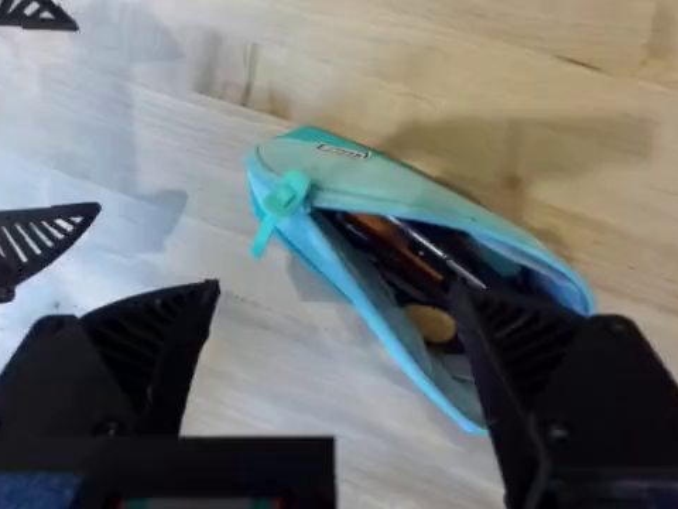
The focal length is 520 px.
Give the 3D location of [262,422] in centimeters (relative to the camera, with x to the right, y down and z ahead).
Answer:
(-6.1, 13.3, 41.0)

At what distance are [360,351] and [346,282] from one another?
11.7cm

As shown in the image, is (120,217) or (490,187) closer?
(490,187)

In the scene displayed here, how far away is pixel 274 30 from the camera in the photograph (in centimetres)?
36.2

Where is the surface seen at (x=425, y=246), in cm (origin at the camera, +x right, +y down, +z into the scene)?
(5.5, -0.5, 32.8)

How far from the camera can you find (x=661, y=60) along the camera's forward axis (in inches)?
12.86

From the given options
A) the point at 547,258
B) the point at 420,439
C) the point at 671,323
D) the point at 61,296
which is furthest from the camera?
the point at 61,296

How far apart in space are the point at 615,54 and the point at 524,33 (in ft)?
0.189

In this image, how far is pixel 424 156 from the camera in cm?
35.9

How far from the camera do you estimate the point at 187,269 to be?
1.312 ft

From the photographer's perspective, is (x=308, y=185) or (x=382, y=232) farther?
(x=382, y=232)

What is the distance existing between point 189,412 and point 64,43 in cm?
30.5

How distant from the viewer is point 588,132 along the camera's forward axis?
13.38 inches

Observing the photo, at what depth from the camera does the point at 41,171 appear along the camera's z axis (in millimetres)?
408

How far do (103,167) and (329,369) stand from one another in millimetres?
235

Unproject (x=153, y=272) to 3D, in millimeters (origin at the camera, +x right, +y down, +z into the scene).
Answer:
(-147, 14, 405)

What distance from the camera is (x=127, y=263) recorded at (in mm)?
408

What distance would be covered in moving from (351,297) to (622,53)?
23.4 cm

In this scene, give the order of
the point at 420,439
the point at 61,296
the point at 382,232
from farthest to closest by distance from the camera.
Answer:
the point at 61,296 → the point at 420,439 → the point at 382,232

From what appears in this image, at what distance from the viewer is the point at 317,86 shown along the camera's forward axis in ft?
1.192

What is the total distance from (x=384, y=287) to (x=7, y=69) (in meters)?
0.343

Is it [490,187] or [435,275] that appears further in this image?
[490,187]

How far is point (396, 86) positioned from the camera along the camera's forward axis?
0.355m
